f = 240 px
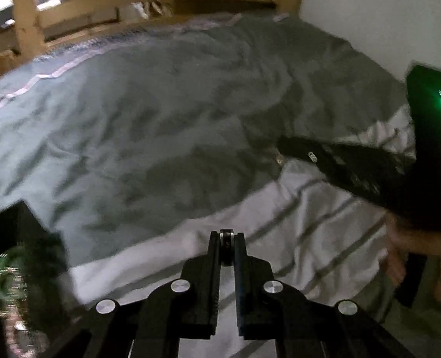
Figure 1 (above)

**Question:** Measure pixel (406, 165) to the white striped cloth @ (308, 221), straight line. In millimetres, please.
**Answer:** 149

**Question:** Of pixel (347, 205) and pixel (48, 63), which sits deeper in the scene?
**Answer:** pixel (48, 63)

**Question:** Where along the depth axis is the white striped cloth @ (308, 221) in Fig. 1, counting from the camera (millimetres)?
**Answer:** 274

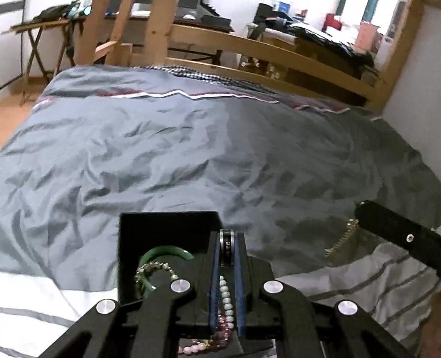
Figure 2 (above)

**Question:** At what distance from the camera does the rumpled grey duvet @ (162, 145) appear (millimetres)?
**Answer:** 432

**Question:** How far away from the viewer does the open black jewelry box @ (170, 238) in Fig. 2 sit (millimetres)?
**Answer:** 285

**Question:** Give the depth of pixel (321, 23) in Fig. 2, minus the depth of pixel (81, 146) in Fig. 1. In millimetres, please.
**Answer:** 1269

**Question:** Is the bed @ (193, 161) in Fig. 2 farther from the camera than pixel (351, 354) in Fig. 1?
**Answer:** Yes.

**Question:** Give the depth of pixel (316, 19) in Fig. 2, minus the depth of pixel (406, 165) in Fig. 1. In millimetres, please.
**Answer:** 1418

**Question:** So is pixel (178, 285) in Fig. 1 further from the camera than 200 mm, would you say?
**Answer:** No.

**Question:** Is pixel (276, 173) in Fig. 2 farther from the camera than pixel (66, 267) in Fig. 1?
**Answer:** Yes.

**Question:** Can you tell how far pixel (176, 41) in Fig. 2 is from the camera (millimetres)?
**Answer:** 815

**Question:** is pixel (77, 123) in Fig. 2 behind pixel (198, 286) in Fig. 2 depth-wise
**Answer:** Yes.

